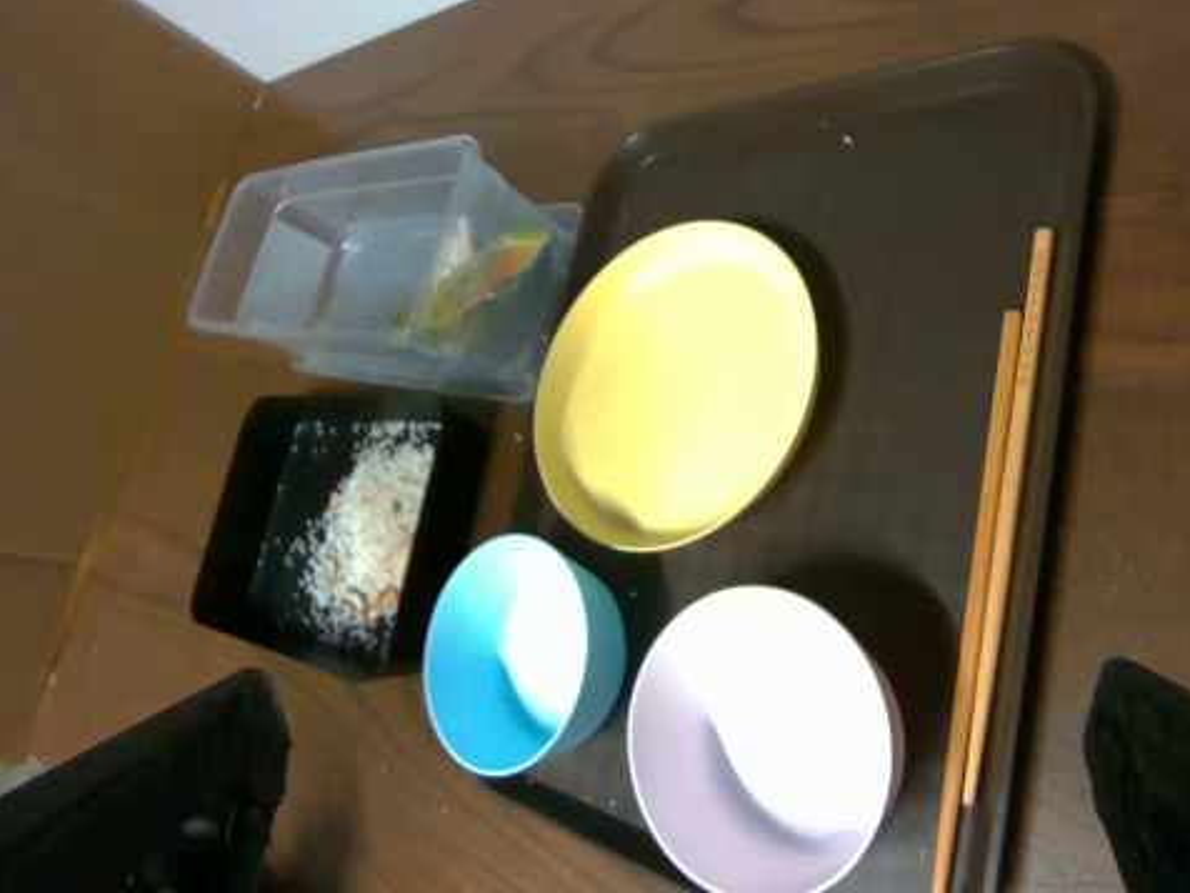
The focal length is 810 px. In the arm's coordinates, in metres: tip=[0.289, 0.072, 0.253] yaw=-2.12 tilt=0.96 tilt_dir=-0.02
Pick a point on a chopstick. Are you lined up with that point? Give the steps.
Chopstick: at (1013, 316)
Where the gripper would land if lowered vertically: (1092, 743)
Error right in the image ≈ -0.003 m
Error up in the image ≈ 0.172 m
Image right, in the arm's axes = (cos(yaw), sin(yaw)) = (cos(-2.12), sin(-2.12)) = (-0.522, -0.853)
Image up, in the arm's axes = (-sin(yaw), cos(yaw)) = (0.853, -0.522)
Move = error right * image right + error up * image up = -0.003 * (-0.522, -0.853) + 0.172 * (0.853, -0.522) = (0.148, -0.087) m
Target = tip + move = (0.289, 0.072) + (0.148, -0.087) = (0.437, -0.015) m
Distance to move = sqrt(0.148^2 + (-0.087)^2) = 0.172 m
Lined up (within 0.02 m)? 0.172 >= 0.02, so no
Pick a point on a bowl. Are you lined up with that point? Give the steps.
Bowl: at (523, 654)
Where the gripper would land if lowered vertically: (1092, 743)
Error right in the image ≈ -0.285 m
Error up in the image ≈ 0.046 m
Image right, in the arm's axes = (cos(yaw), sin(yaw)) = (cos(-2.12), sin(-2.12)) = (-0.522, -0.853)
Image up, in the arm's axes = (-sin(yaw), cos(yaw)) = (0.853, -0.522)
Move = error right * image right + error up * image up = -0.285 * (-0.522, -0.853) + 0.046 * (0.853, -0.522) = (0.188, 0.219) m
Target = tip + move = (0.289, 0.072) + (0.188, 0.219) = (0.477, 0.291) m
Distance to move = sqrt(0.188^2 + 0.219^2) = 0.289 m
Lined up (within 0.02 m)? 0.289 >= 0.02, so no
